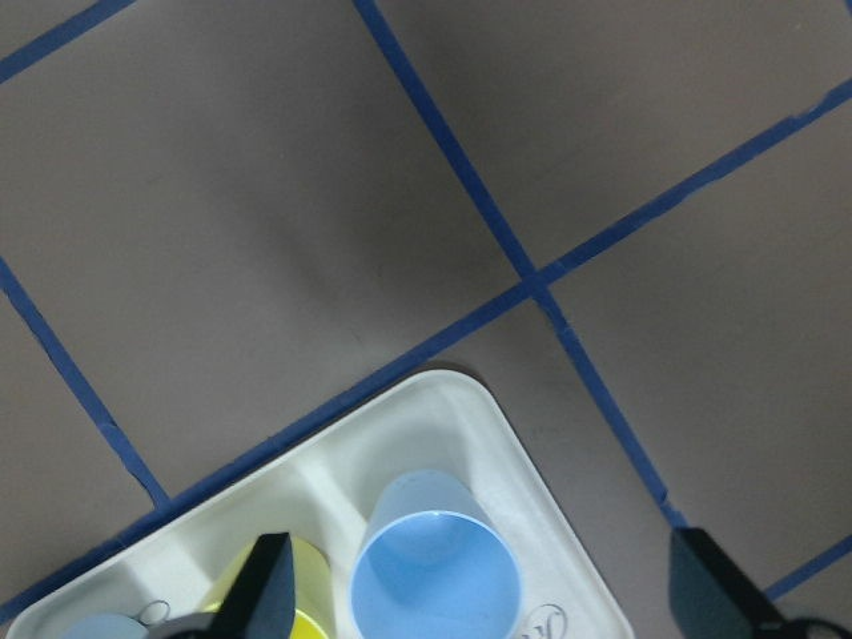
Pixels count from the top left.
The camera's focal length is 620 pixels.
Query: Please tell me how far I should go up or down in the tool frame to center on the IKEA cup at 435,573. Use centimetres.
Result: Around 9.2 cm down, I think.
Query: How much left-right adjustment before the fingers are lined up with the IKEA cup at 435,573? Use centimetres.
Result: 0.9 cm left, approximately.
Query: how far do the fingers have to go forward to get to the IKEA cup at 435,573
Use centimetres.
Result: Still 15.6 cm.
